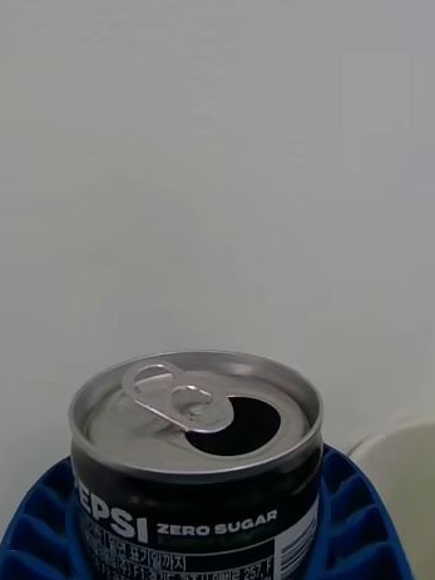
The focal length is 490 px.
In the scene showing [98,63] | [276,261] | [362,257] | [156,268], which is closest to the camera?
[98,63]

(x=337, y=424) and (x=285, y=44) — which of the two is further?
(x=337, y=424)

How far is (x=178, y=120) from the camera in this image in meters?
0.208

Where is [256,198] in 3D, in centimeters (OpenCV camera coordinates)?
(1.8, -4.3, 23.3)

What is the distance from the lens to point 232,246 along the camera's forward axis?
233mm

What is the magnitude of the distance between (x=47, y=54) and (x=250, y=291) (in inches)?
5.28

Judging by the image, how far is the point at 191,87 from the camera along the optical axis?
0.207 meters

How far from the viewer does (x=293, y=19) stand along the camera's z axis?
0.726ft

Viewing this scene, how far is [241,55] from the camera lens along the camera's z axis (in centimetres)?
21.3

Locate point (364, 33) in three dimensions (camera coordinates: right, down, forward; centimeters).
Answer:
(7.2, -12.7, 24.6)

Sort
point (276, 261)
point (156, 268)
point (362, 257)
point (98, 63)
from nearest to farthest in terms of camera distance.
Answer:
point (98, 63) < point (156, 268) < point (276, 261) < point (362, 257)

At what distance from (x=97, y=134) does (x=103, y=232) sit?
39 millimetres

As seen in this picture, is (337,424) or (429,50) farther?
(337,424)

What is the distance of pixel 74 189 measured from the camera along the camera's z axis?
0.196 metres

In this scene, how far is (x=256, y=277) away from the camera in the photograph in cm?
24.4

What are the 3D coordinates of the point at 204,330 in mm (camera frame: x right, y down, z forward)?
(-6, 19, 237)

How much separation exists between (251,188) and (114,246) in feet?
0.228

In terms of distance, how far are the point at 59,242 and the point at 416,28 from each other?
0.219m

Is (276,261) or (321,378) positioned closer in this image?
(276,261)

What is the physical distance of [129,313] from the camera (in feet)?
0.714

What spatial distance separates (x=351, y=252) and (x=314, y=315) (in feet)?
0.135

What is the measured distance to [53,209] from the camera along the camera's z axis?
0.636 feet

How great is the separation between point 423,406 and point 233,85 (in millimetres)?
267
